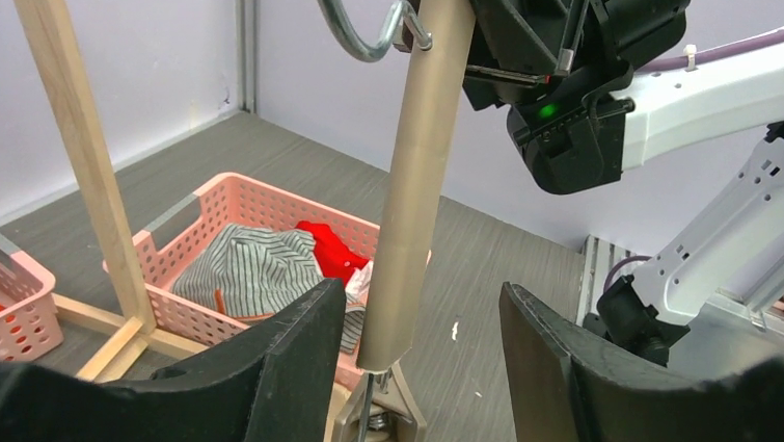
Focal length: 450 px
Prompt: If x were measured leftward from the right edge, which of the striped underwear at (x=251, y=273) and the image centre would have the higher x, the centre or the object?
Response: the object

Prompt: Would a gripper nudging the striped underwear at (x=251, y=273) straight to the image's closest side edge push it left or right?
Response: left

